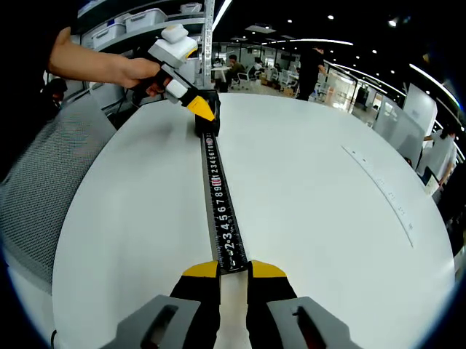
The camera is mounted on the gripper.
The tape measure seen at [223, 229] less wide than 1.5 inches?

Yep.

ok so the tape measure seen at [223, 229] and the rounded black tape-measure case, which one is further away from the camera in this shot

rounded black tape-measure case

